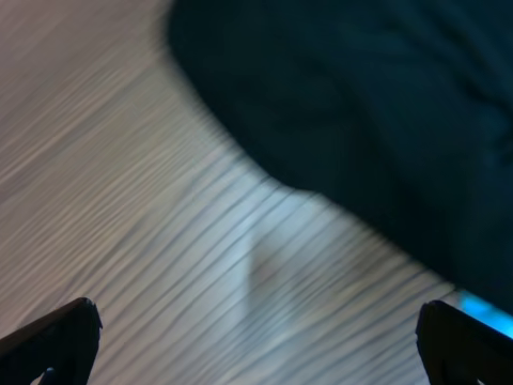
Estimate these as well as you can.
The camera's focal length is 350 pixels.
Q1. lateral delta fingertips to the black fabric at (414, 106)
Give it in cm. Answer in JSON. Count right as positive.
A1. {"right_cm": 8.9}

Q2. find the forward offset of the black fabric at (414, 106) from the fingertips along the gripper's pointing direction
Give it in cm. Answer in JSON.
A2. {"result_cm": 12.9}

